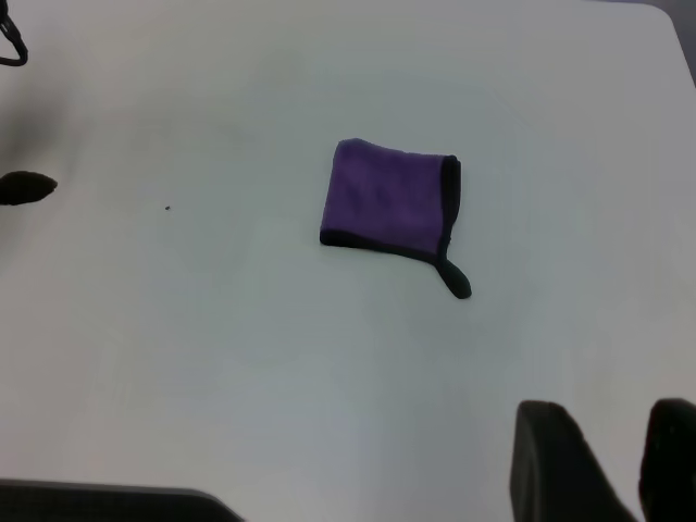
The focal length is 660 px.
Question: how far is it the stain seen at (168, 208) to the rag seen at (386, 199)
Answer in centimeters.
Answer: 19.5

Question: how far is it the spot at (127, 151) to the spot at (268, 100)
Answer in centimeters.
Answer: 14.7

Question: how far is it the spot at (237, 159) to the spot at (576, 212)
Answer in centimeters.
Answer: 31.5

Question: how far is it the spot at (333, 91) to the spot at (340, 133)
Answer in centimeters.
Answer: 6.0

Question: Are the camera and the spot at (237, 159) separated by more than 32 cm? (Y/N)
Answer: Y

